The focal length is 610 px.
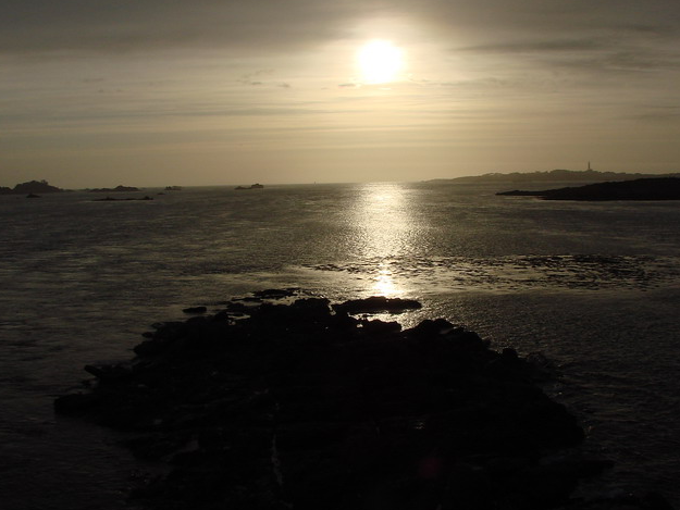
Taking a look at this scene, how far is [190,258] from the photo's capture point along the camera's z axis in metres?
58.9

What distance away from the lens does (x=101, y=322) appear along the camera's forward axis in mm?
32401

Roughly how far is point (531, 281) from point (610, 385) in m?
21.9

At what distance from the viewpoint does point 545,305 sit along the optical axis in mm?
33790

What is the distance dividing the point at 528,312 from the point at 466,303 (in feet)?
13.0

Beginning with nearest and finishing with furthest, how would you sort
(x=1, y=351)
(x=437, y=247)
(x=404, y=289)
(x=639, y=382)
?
(x=639, y=382) → (x=1, y=351) → (x=404, y=289) → (x=437, y=247)

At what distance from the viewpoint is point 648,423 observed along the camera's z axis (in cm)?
1725

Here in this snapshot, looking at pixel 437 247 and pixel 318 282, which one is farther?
pixel 437 247

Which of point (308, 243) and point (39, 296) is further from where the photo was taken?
point (308, 243)

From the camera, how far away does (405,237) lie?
7943 cm

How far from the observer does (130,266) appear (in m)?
53.9

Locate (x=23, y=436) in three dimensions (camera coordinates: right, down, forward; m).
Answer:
(-9.07, 5.21, 18.09)

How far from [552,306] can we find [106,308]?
25.4 m

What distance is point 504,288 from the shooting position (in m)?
39.2

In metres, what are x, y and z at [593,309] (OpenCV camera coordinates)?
(13.74, 2.95, 32.30)

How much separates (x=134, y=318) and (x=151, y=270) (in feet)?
62.0

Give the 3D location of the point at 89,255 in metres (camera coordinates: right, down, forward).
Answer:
(-25.34, -0.02, 63.22)

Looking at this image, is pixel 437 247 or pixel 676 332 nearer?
pixel 676 332

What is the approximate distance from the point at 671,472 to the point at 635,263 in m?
39.3

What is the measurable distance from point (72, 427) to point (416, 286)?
2700 centimetres

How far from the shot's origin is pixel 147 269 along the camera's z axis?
52.3 meters

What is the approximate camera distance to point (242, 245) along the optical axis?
71.0 metres

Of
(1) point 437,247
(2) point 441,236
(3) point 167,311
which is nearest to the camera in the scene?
(3) point 167,311
